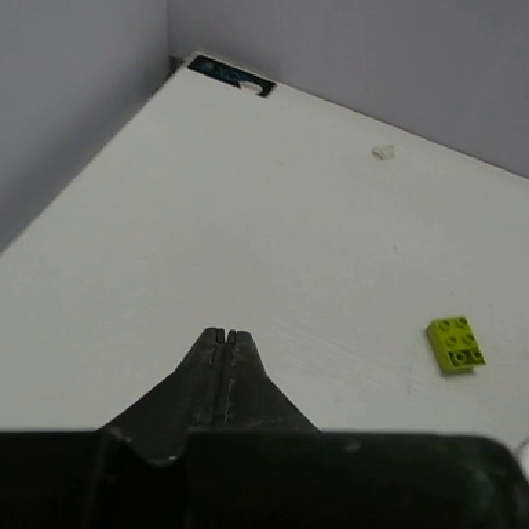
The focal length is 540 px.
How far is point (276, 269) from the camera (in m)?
0.508
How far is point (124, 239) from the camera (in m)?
0.511
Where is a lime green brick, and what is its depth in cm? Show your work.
Location: (458, 353)
Opposite edges: (444, 319), (465, 371)
Span in the image = √((465 - 444)² + (371 - 319)²) = 56 px
Physical span ≈ 4.8 cm
Depth = focal length × physical span / span in the image = 540 × 4.8 / 56 = 46.3 cm
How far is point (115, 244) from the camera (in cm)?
50.7
